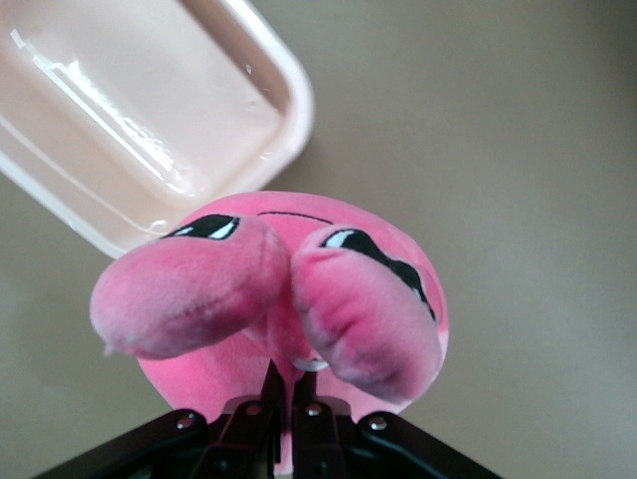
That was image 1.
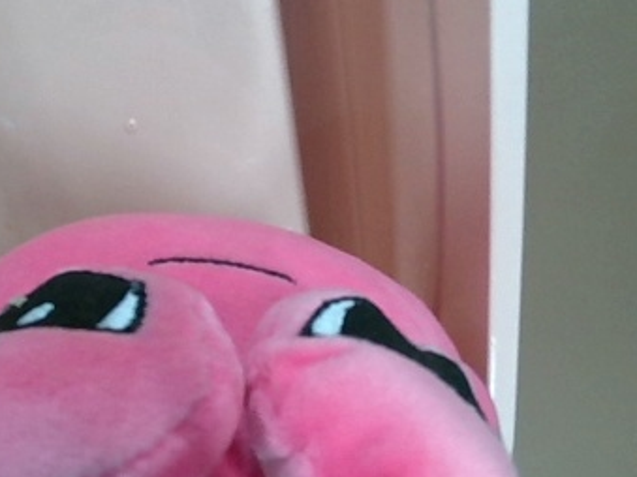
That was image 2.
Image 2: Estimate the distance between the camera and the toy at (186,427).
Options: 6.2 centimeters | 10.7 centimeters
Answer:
10.7 centimeters
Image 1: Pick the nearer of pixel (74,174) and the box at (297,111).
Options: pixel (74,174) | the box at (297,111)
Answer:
the box at (297,111)
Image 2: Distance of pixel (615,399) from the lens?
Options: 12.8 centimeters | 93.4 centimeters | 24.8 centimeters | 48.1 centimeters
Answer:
48.1 centimeters
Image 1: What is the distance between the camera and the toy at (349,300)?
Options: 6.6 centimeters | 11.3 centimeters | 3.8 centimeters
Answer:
11.3 centimeters
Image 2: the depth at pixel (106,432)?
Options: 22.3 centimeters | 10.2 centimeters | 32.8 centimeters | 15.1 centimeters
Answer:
10.2 centimeters
